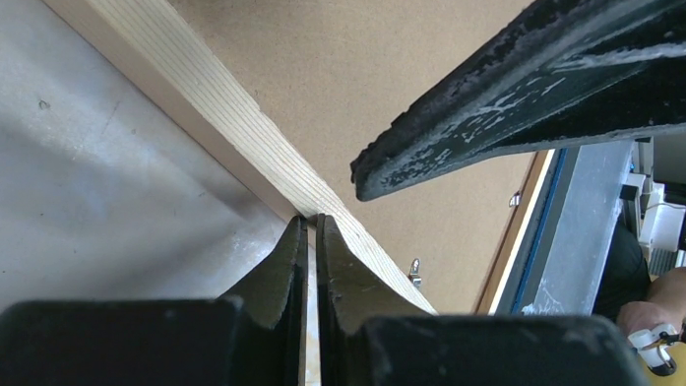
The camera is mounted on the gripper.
Question: Tell me which way, left or right, the TCP should go for the brown backing board at column 341, row 19.
Answer: right

Question: Tell me how far into the scene the brown backing board at column 341, row 19 sits, measured from the camera.
Answer: roughly 163 millimetres

